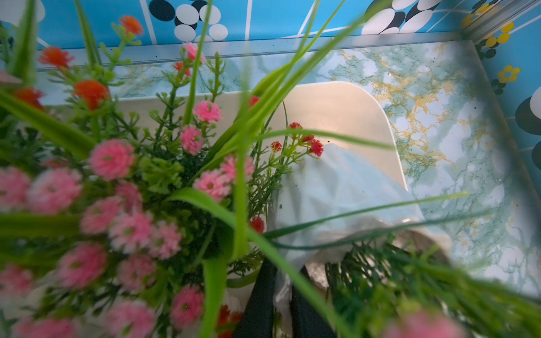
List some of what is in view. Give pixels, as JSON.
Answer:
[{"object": "potted gypsophila", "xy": [213, 184]}]

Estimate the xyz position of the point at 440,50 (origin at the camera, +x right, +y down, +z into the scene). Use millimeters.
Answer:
(312, -197, 367)

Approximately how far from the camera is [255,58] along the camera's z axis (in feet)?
0.845

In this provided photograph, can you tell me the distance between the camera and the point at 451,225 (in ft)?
0.952

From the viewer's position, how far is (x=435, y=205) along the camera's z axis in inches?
11.38

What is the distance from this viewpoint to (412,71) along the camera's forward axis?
334mm

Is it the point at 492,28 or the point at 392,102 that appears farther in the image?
the point at 492,28

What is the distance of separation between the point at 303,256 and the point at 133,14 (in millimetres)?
279

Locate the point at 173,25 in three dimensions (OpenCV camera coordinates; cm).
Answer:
(-12.9, -15.2, 22.8)

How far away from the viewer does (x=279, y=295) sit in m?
0.071

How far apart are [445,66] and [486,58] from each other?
143 millimetres

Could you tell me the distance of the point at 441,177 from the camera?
30.3cm

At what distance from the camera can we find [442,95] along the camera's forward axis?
0.344 m

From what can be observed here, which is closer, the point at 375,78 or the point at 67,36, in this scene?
the point at 67,36

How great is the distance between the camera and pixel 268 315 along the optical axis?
6.1 centimetres

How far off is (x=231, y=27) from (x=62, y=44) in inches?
7.37

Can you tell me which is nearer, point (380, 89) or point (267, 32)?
point (267, 32)

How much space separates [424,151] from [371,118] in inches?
6.57
